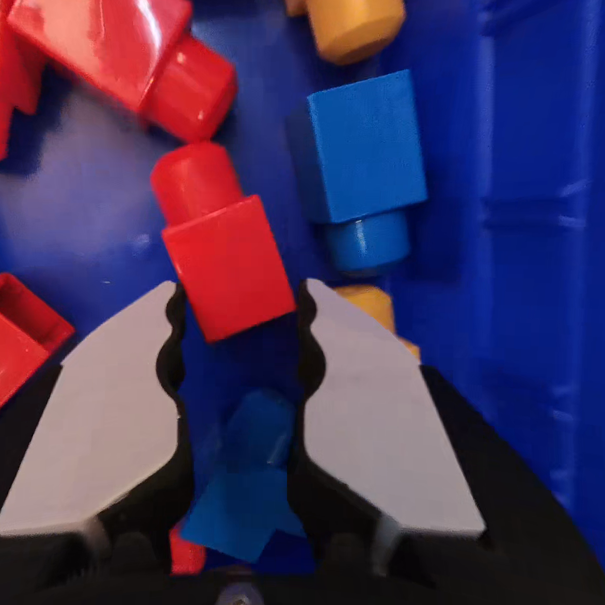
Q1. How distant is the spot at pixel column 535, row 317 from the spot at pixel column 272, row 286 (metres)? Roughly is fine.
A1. Roughly 0.07 m

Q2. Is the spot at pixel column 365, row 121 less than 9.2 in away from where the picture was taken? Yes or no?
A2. Yes

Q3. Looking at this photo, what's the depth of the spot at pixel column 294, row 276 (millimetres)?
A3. Roughly 163 mm

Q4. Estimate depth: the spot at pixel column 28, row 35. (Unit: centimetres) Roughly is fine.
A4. Roughly 10 cm

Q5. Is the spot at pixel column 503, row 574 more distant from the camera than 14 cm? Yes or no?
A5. No

